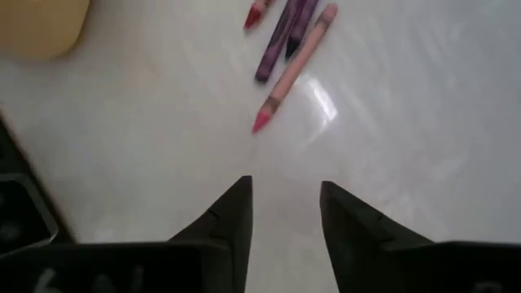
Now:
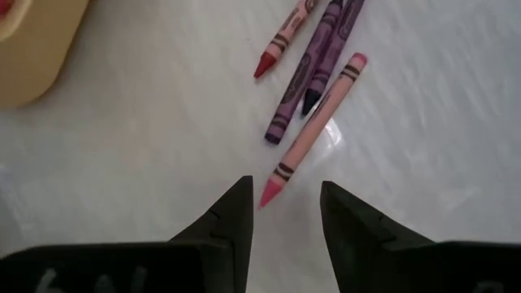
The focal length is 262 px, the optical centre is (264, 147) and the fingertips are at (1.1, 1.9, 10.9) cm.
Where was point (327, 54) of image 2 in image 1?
[305, 6]
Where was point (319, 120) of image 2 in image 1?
[299, 62]
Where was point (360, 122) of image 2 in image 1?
[334, 68]
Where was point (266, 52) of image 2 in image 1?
[253, 6]
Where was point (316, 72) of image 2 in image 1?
[296, 22]
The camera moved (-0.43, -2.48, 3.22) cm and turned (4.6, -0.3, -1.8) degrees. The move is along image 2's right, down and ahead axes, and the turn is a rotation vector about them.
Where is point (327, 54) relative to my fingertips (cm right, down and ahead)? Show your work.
Match in image 1: (305, 6)
Lens distortion: small
Corrected for the turn = (305, 6) rotated by (-4.6, 0.3, 1.8) degrees = (309, 33)
Shift in y = 33 - 54 = -21 px
Pixels from centre = 33 - 147 = -114 px
Depth = (focal length * move down - pixels from centre * move ahead) / shift = (262 * (-2.48) - (-114) * 3.22) / (-21) = (-649.76 - (-367.08)) / (-21) = -282.68 / (-21) = 13.5 cm
Right of the camera = (x - centre x) * depth / focal length = (327 - 264) * 13.5 / 262 = 3.2 cm
Down from the camera = (y - centre y) * depth / focal length = (54 - 147) * 13.5 / 262 = -4.8 cm
Offset = (right, down, depth) - fingertips = (3.2, -4.8, 13.5) - (1.1, 1.9, 10.9) = (2.1, -6.7, 2.6) cm
Between the fingers? no
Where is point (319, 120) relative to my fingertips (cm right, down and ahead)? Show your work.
Match in image 1: (299, 62)
Lens distortion: small
Corrected for the turn = (299, 62) rotated by (-4.6, 0.3, 1.8) degrees = (302, 86)
Shift in y = 86 - 120 = -34 px
Pixels from centre = 86 - 147 = -61 px
Depth = (focal length * move down - pixels from centre * move ahead) / shift = (262 * (-2.48) - (-61) * 3.22) / (-34) = (-649.76 - (-196.42)) / (-34) = -453.34 / (-34) = 13.3 cm
Right of the camera = (x - centre x) * depth / focal length = (319 - 264) * 13.3 / 262 = 2.8 cm
Down from the camera = (y - centre y) * depth / focal length = (120 - 147) * 13.3 / 262 = -1.4 cm
Offset = (right, down, depth) - fingertips = (2.8, -1.4, 13.3) - (1.1, 1.9, 10.9) = (1.7, -3.3, 2.4) cm
Between the fingers? no
